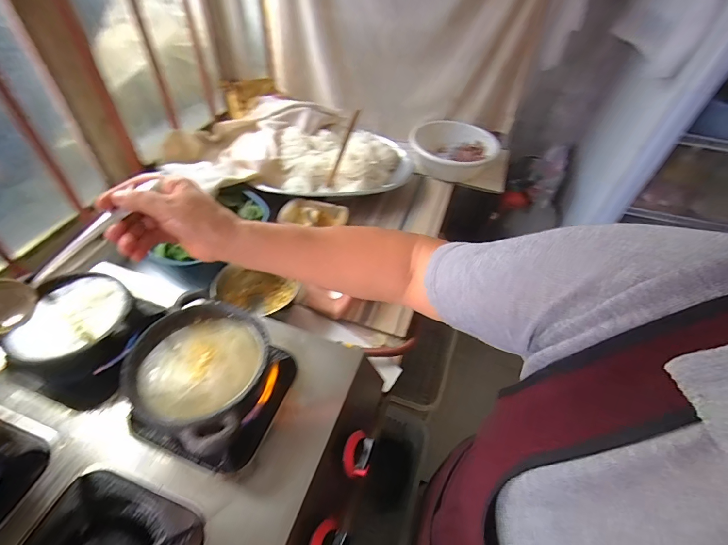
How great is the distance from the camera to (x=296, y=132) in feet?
3.180

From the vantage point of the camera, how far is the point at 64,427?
18.31 inches

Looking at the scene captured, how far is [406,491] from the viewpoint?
1067mm

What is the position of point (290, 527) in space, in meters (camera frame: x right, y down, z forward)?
(-0.088, 0.304, 0.428)

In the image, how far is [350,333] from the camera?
71.0 cm

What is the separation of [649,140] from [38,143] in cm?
149.6

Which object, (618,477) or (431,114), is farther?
(431,114)

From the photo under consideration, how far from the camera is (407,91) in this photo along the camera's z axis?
113.7 centimetres

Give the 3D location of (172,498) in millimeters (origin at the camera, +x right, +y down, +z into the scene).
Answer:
(-224, 265, 421)

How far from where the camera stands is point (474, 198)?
49.46 inches

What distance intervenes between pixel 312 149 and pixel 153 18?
0.767 m

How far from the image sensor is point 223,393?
0.431 metres

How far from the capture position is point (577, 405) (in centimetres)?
21.2

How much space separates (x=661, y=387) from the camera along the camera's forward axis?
0.179 meters

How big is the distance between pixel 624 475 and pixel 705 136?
1.242 meters

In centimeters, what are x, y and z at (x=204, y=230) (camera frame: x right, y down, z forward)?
(-15.8, -4.1, 35.4)

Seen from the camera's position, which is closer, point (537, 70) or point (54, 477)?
point (54, 477)

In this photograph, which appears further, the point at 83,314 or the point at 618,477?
the point at 83,314

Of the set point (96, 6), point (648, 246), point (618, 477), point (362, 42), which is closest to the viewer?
point (618, 477)

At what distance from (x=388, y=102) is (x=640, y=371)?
1.174 metres

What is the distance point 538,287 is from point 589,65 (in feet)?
4.552

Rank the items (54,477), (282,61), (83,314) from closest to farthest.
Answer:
(54,477), (83,314), (282,61)

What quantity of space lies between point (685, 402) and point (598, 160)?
1265mm
